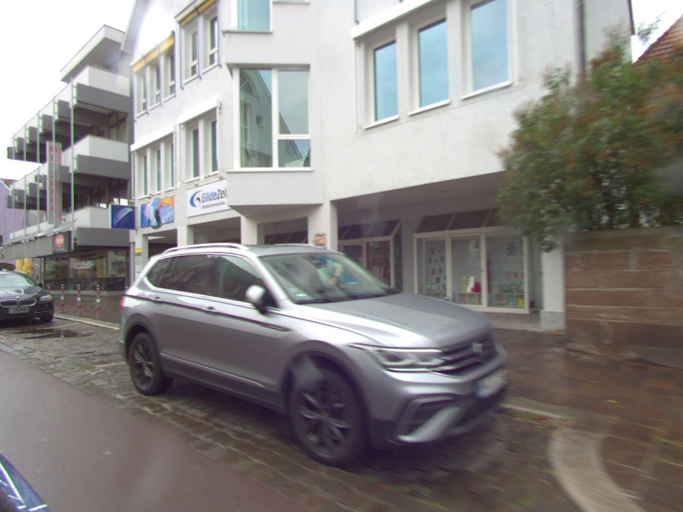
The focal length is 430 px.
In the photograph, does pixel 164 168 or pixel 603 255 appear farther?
pixel 164 168

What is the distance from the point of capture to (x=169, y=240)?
850 inches

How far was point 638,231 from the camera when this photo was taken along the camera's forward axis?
539 centimetres

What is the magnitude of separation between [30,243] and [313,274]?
28249mm

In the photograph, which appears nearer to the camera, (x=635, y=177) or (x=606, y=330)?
(x=635, y=177)

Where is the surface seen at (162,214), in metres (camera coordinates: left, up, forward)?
(7.19, 1.61, 17.56)

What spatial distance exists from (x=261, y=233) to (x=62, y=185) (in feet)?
56.9

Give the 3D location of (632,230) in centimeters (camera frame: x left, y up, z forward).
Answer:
(-448, 38, 663)

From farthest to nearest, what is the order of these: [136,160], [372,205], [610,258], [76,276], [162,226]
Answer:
[76,276] → [136,160] → [162,226] → [372,205] → [610,258]

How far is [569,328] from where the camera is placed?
7.27 metres

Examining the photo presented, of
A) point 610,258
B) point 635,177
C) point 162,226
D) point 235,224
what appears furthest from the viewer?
point 162,226

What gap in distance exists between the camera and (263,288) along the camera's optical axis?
3643 mm

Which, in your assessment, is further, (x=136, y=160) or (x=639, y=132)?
(x=136, y=160)

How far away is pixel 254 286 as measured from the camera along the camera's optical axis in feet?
11.7

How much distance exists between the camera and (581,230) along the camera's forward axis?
6.22 metres

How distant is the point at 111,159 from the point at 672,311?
960 inches

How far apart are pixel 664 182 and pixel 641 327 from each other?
1750 millimetres

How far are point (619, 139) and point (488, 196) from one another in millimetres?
5429

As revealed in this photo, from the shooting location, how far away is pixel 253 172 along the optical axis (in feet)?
36.0

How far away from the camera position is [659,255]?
528 cm

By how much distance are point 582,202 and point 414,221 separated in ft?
23.2

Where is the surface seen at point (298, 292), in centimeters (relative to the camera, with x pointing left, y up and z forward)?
(35, -29, 356)

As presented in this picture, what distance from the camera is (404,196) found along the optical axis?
10549 mm
